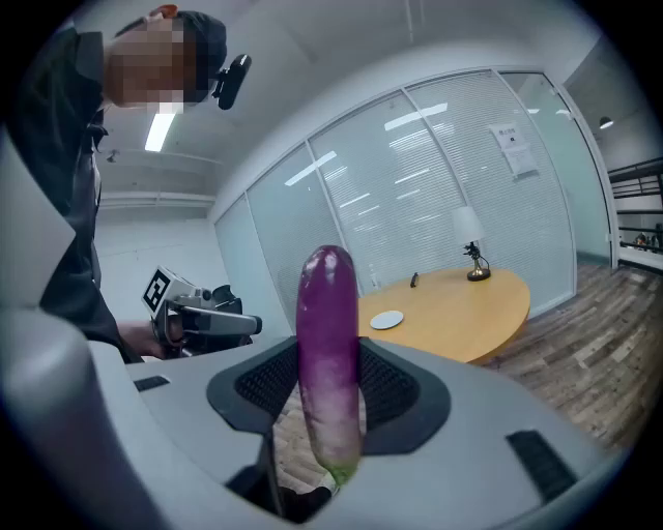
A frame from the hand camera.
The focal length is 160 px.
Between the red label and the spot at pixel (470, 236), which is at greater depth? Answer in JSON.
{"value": null}
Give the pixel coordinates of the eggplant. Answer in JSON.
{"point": [327, 342]}
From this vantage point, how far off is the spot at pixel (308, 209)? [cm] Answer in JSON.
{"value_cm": 160.1}
